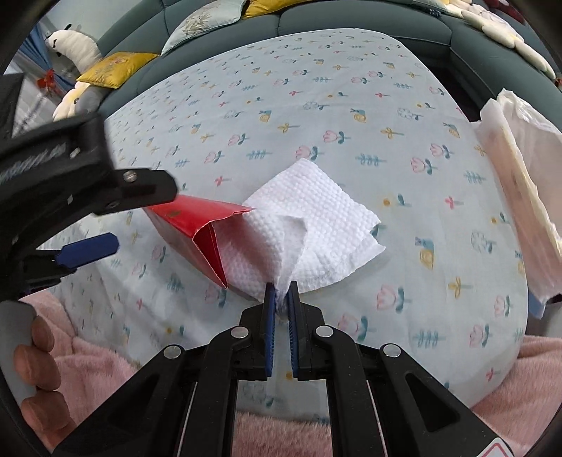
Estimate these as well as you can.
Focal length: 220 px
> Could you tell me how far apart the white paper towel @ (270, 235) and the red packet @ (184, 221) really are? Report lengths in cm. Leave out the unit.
4.3
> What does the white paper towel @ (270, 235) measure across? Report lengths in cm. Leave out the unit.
9.8
